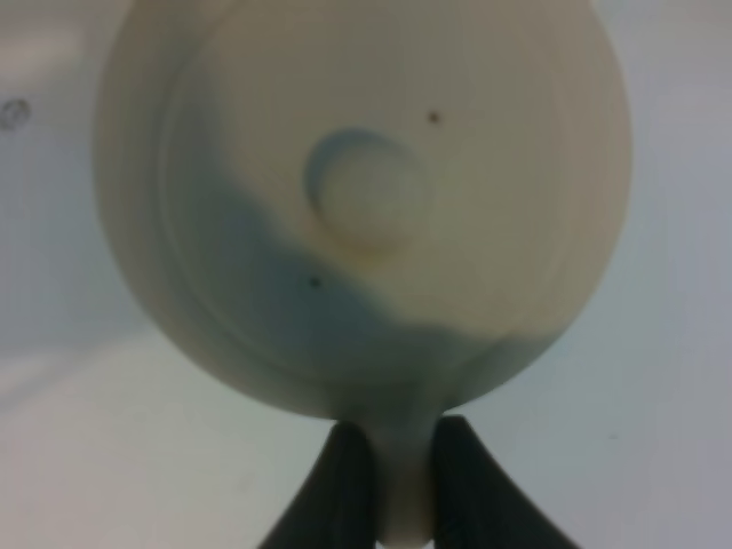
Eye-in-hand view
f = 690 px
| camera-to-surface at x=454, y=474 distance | 10 cm |
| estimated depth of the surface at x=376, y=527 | 11 cm |
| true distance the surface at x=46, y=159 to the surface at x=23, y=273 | 3 cm |
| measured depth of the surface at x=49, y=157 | 16 cm |
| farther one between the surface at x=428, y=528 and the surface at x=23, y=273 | the surface at x=23, y=273 |
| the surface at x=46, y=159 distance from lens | 16 cm |
